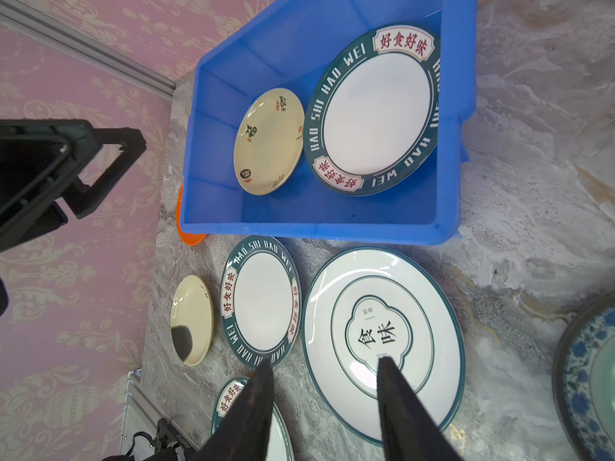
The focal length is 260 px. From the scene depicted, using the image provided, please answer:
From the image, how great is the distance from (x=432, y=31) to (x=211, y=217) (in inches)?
13.96

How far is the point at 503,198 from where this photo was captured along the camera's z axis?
0.698ft

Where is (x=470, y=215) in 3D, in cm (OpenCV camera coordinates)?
(15.0, -1.3, 22.9)

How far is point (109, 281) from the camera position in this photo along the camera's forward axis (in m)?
0.683

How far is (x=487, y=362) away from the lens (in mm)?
212

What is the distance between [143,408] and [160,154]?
1.982ft

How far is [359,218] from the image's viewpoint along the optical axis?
298mm

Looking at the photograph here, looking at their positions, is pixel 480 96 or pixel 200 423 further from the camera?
pixel 200 423

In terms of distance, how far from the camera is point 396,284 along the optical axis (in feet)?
0.862

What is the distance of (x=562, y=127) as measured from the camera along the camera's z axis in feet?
0.625

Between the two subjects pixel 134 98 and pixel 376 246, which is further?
pixel 134 98

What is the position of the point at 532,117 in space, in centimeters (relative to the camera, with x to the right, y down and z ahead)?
(19.0, -8.9, 20.3)

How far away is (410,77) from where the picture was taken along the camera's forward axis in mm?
264

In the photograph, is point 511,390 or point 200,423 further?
point 200,423

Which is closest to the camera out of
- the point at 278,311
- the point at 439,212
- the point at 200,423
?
the point at 439,212

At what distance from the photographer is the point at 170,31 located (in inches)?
21.93

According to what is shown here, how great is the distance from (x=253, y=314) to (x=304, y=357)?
121mm

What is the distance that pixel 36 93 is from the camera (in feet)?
1.896

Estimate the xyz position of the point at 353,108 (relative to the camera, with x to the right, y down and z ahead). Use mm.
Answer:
(56, -139, 310)

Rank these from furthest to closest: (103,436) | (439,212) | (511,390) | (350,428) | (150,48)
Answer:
(103,436) → (150,48) → (350,428) → (511,390) → (439,212)

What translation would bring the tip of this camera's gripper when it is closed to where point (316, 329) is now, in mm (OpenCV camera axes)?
(7, 66, 226)

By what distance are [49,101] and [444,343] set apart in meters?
0.847

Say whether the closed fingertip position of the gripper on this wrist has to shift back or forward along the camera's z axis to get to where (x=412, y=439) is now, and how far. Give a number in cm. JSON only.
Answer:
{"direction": "back", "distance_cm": 3.5}

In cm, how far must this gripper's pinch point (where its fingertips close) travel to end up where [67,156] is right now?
16.8

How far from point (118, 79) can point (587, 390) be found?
0.960 m

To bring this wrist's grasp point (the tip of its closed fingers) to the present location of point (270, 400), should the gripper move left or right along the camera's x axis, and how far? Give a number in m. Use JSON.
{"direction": "left", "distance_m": 0.017}

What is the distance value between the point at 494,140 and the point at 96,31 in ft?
2.616
